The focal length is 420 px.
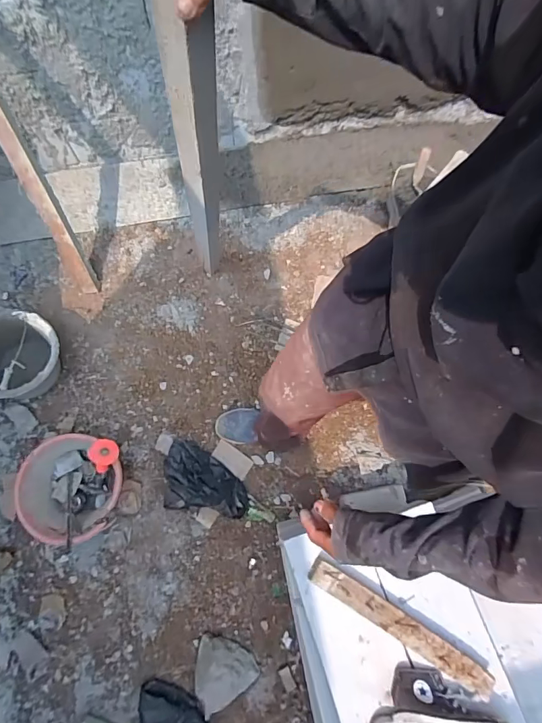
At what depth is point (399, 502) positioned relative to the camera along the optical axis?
128.6 cm

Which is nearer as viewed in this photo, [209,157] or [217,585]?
[217,585]

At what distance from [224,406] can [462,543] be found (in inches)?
38.81

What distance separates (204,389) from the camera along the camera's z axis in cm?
142.0

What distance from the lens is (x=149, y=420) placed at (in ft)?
4.537

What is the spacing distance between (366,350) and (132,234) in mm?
1202

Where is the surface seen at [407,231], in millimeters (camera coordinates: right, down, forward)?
(141, -135, 433)

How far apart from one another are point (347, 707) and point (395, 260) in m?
1.001

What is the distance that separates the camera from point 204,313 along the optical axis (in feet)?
4.812

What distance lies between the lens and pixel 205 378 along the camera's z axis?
1.427 m

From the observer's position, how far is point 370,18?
0.431 m

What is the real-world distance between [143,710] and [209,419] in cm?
77.8

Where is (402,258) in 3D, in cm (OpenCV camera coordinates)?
(13.3, -10.5, 42.6)

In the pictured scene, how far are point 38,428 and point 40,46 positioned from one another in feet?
3.676

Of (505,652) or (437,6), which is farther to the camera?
(505,652)

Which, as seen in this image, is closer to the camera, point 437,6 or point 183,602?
point 437,6

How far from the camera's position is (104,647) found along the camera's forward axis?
1235mm

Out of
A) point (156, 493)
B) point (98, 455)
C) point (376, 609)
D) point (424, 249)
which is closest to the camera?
point (424, 249)

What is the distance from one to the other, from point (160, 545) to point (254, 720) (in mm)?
530

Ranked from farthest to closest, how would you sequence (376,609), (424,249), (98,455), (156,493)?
1. (156,493)
2. (98,455)
3. (376,609)
4. (424,249)

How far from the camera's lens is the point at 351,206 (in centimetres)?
161.5

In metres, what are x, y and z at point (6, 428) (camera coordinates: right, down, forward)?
(-0.873, 0.218, 1.360)

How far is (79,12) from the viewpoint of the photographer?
103.1 cm
